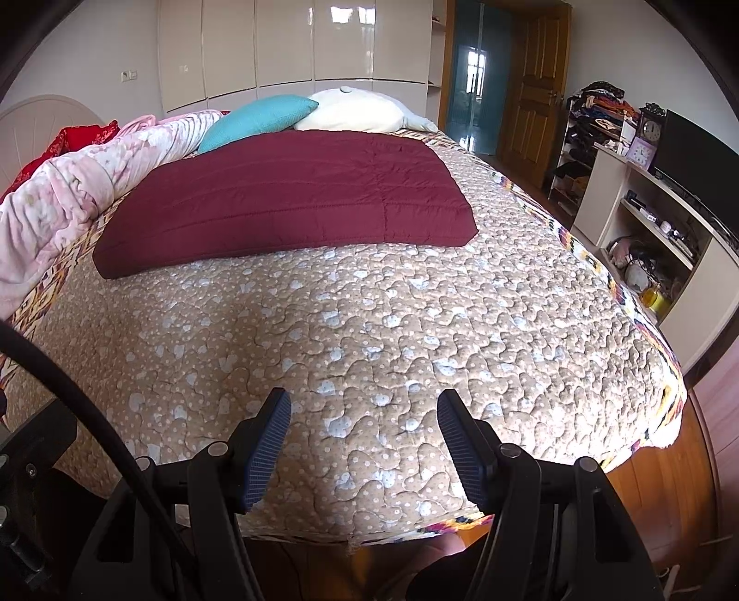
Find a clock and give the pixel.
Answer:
(651, 126)

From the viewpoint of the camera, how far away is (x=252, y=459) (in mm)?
71

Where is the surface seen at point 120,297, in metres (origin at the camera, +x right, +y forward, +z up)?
(-0.317, 0.270, 0.028)

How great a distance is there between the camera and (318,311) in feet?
0.848

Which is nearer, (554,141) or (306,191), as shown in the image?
(306,191)

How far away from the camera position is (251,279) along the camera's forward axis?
11.51 inches

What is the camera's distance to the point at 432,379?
0.214 m

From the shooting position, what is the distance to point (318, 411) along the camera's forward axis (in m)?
0.196

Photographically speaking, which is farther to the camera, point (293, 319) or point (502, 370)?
point (293, 319)

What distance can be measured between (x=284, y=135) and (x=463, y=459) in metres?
0.553

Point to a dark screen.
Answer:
(693, 156)

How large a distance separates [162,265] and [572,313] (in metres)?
0.511

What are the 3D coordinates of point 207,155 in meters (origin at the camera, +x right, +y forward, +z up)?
(-0.284, 0.397, 0.296)

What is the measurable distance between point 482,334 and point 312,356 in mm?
153

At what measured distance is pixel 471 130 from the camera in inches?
106.96

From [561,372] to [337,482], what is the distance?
0.705ft

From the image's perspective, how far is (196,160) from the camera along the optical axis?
1.269 feet

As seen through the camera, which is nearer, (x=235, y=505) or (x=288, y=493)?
(x=235, y=505)

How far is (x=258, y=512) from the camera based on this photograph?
0.156 metres
